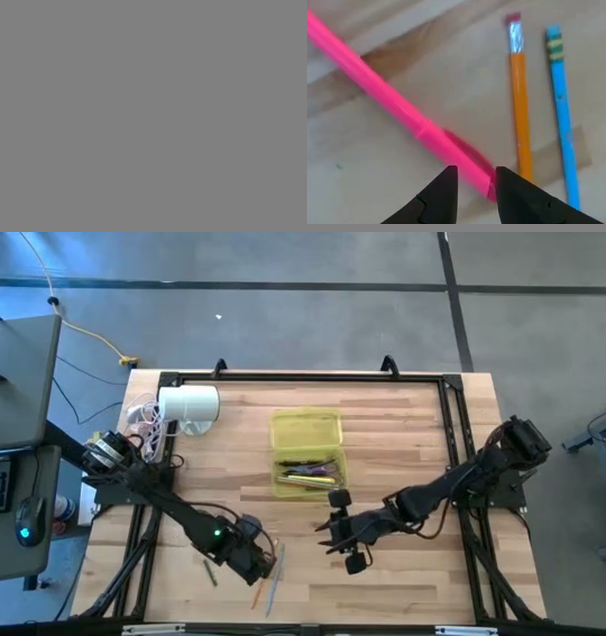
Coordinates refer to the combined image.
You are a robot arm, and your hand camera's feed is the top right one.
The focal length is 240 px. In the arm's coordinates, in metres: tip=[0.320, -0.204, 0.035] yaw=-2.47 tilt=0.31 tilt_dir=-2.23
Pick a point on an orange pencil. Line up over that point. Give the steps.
Orange pencil: at (517, 112)
Spot straight below the gripper: (464, 161)
Gap right in the image: about 0.034 m
Gap up in the image: about 0.024 m
Image right, in the arm's axes = (cos(yaw), sin(yaw)) = (cos(-2.47), sin(-2.47)) = (-0.783, -0.622)
Image up, in the arm's axes = (-sin(yaw), cos(yaw)) = (0.622, -0.783)
Move = gap right * image right + gap up * image up = 0.034 * (-0.783, -0.622) + 0.024 * (0.622, -0.783) = (-0.012, -0.040) m
Target = tip + move = (0.320, -0.204) + (-0.012, -0.040) = (0.308, -0.244) m
Length of the move = sqrt((-0.012)^2 + (-0.040)^2) = 0.042 m
Lined up already (within 0.02 m)? 0.042 >= 0.02, so no
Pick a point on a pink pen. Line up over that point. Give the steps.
Pink pen: at (389, 106)
Spot straight below the gripper: (464, 161)
Gap right in the image: about -0.036 m
Gap up in the image: about 0.031 m
Image right, in the arm's axes = (cos(yaw), sin(yaw)) = (cos(-2.47), sin(-2.47)) = (-0.783, -0.622)
Image up, in the arm's axes = (-sin(yaw), cos(yaw)) = (0.622, -0.783)
Move = gap right * image right + gap up * image up = -0.036 * (-0.783, -0.622) + 0.031 * (0.622, -0.783) = (0.047, -0.002) m
Target = tip + move = (0.320, -0.204) + (0.047, -0.002) = (0.367, -0.206) m
Length of the move = sqrt(0.047^2 + (-0.002)^2) = 0.047 m
Lined up already (within 0.02 m)? 0.047 >= 0.02, so no
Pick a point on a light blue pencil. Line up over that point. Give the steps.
Light blue pencil: at (561, 120)
Spot straight below the gripper: (464, 161)
Gap right in the image: about 0.063 m
Gap up in the image: about 0.018 m
Image right, in the arm's axes = (cos(yaw), sin(yaw)) = (cos(-2.47), sin(-2.47)) = (-0.783, -0.622)
Image up, in the arm's axes = (-sin(yaw), cos(yaw)) = (0.622, -0.783)
Move = gap right * image right + gap up * image up = 0.063 * (-0.783, -0.622) + 0.018 * (0.622, -0.783) = (-0.038, -0.053) m
Target = tip + move = (0.320, -0.204) + (-0.038, -0.053) = (0.282, -0.257) m
Length of the move = sqrt((-0.038)^2 + (-0.053)^2) = 0.065 m
Lined up already (within 0.02 m)? 0.065 >= 0.02, so no
